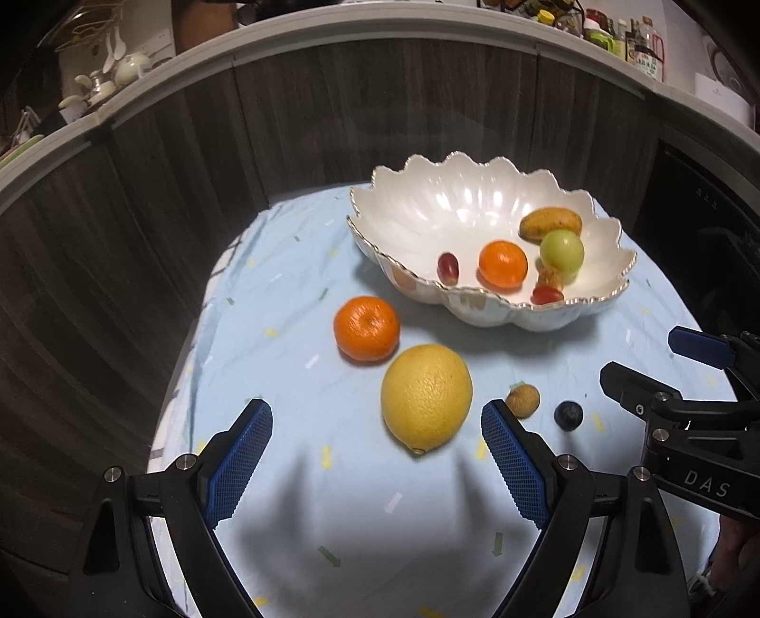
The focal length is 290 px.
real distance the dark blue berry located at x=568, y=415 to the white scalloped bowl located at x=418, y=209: 0.272 metres
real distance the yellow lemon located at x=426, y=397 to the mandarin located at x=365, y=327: 0.070 metres
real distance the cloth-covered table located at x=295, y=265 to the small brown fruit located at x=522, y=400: 0.248 metres
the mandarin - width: 0.048 metres
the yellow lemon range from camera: 0.145 metres
